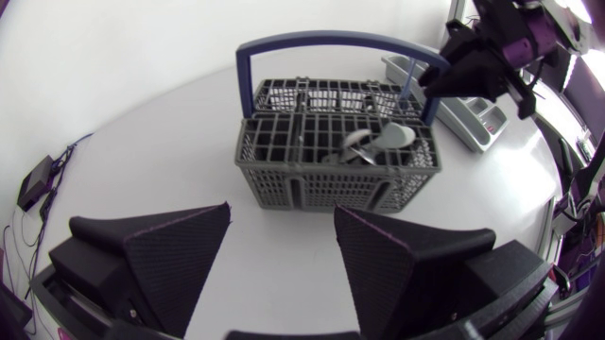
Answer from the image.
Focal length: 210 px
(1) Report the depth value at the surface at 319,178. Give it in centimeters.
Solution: 22.4
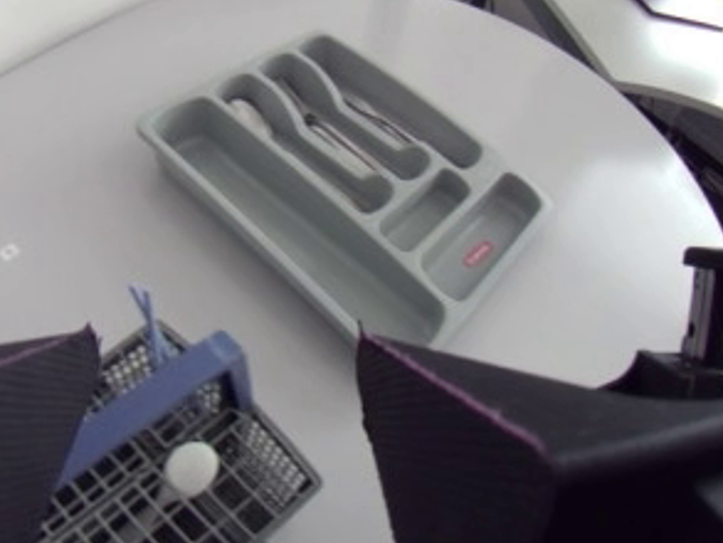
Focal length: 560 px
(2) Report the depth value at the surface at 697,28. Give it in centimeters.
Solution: 112.6
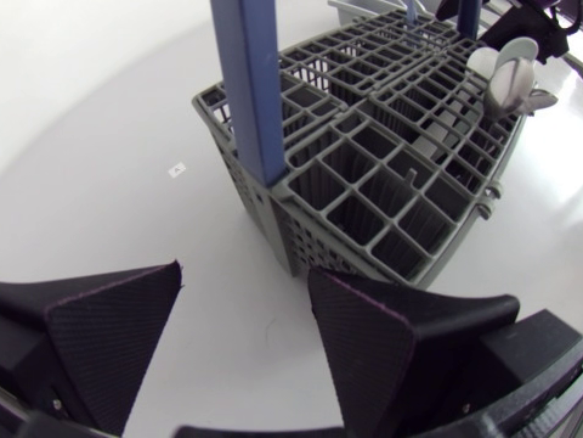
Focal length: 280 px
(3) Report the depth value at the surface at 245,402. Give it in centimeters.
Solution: 16.2
